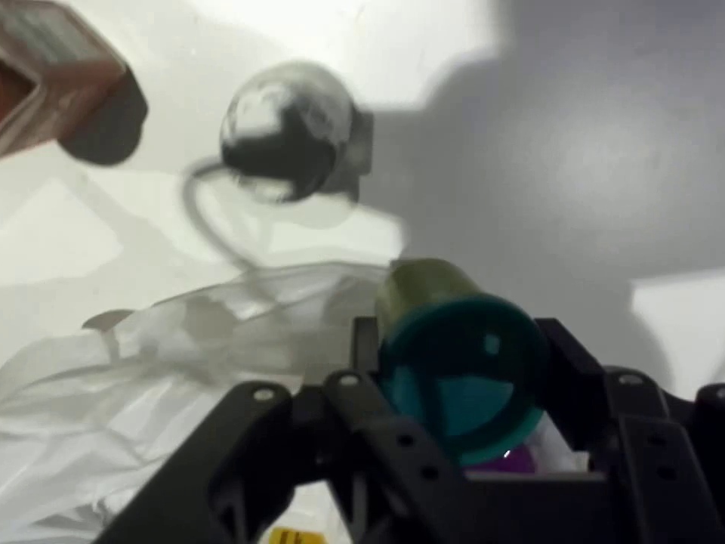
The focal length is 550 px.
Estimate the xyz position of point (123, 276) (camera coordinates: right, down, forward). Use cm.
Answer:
(-12.9, 0.2, 29.7)

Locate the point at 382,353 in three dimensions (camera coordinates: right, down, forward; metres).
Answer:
(0.005, 0.022, 0.150)

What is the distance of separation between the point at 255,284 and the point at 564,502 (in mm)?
206

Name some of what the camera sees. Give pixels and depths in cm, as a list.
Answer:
- teal pot (465,377): 15.6 cm

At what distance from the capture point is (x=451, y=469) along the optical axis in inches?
3.50

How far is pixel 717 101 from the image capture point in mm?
257

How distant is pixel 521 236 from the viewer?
0.934 feet

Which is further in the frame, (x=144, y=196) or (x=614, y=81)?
(x=144, y=196)

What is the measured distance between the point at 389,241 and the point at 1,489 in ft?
0.649

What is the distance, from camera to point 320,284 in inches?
10.39

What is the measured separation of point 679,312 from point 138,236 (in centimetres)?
29.1

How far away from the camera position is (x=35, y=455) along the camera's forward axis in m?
0.214

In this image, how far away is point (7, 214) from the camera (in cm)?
28.4

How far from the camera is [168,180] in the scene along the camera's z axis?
0.276m

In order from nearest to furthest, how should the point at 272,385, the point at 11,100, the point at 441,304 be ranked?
the point at 272,385 < the point at 441,304 < the point at 11,100

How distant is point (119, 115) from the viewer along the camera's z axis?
0.264 meters

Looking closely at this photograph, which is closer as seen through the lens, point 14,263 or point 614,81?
point 614,81

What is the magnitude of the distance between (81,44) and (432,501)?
0.752ft
